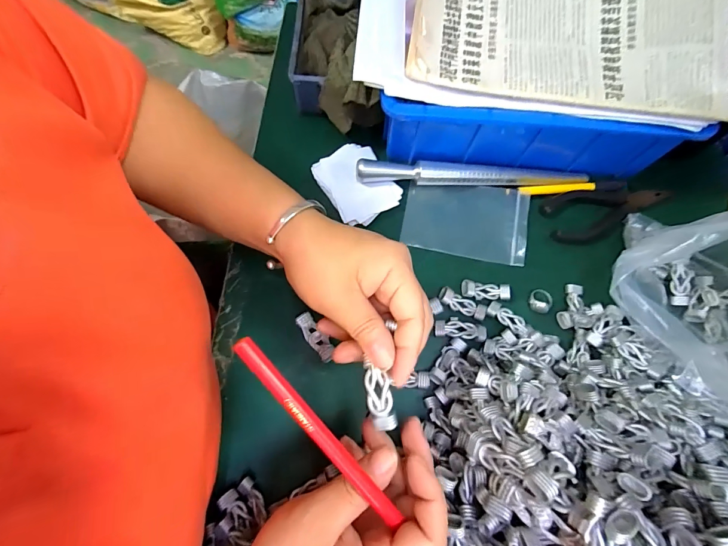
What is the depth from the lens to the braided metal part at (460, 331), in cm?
32.4
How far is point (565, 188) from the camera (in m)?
0.370
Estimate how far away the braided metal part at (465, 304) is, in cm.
33.3
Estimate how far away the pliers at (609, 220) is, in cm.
36.4
